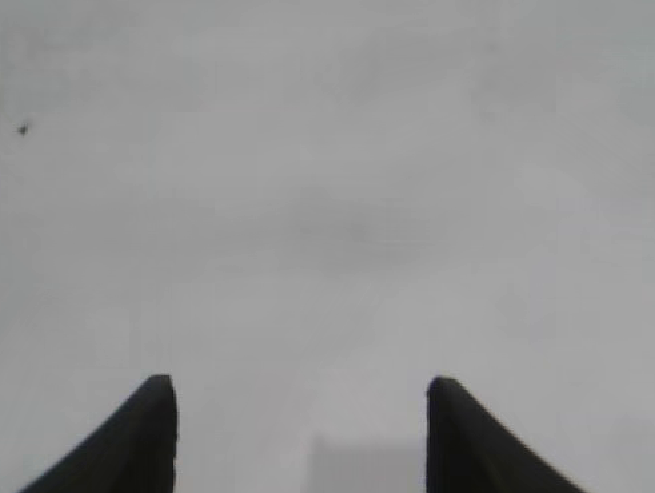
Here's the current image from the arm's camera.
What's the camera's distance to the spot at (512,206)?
34.2 cm or so.
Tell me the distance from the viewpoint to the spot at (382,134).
About 36.0 cm from the camera.
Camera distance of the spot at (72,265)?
34.3 cm from the camera.
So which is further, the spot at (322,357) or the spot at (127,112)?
The spot at (127,112) sits farther back.
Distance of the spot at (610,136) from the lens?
Looks like 35.2 cm.
